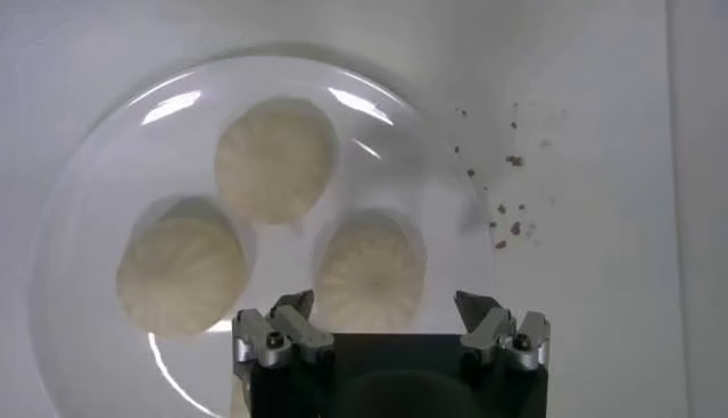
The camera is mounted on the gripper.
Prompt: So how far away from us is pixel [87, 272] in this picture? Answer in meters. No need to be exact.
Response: approx. 0.25 m

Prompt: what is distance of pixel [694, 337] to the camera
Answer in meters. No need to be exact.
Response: approx. 0.30 m

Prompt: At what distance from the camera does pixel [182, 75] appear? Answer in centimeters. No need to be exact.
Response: approx. 25 cm

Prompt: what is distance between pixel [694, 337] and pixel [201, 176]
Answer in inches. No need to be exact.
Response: approx. 16 in

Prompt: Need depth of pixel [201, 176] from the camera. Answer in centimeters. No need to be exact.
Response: approx. 27 cm

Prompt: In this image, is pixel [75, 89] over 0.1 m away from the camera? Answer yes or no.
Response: yes

